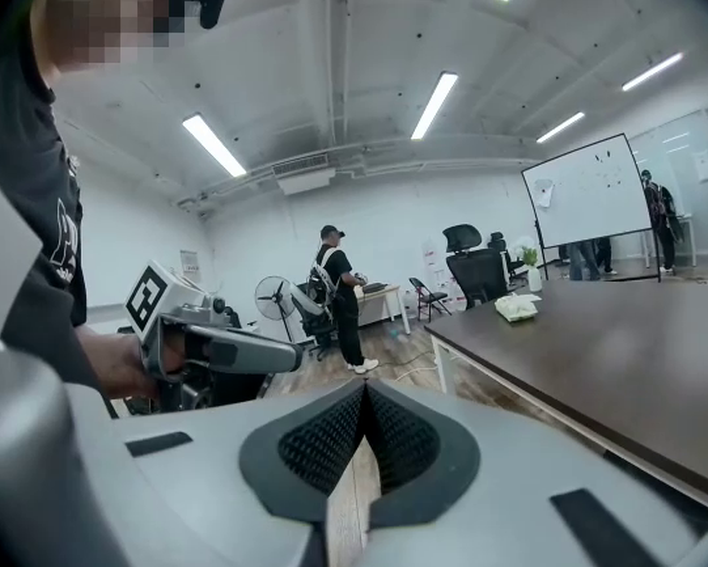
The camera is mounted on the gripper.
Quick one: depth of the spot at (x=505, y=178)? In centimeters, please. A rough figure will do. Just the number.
380
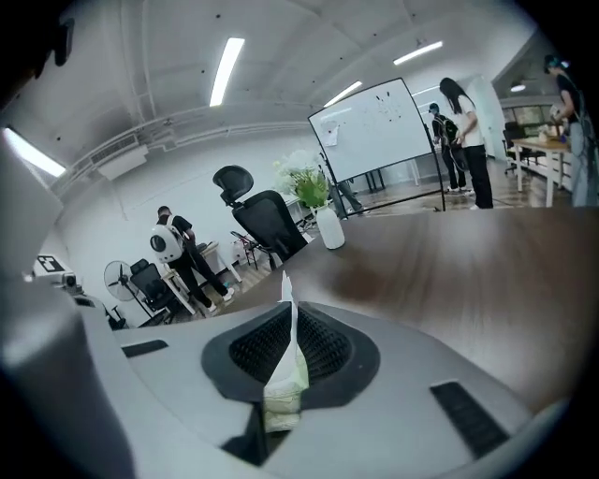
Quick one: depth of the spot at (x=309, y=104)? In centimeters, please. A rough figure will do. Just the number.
328
